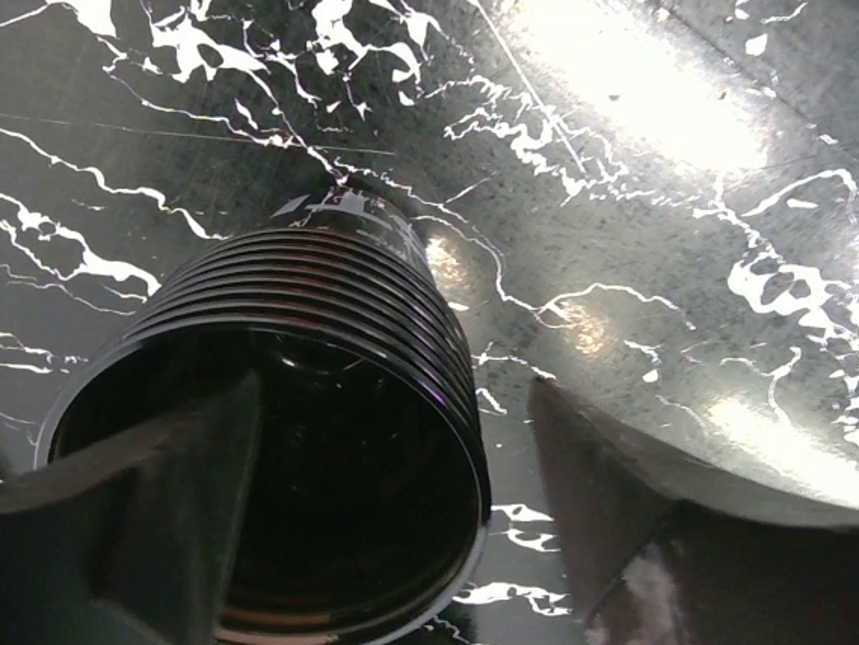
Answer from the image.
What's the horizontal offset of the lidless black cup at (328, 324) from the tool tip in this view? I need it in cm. Left: 1.1 cm.
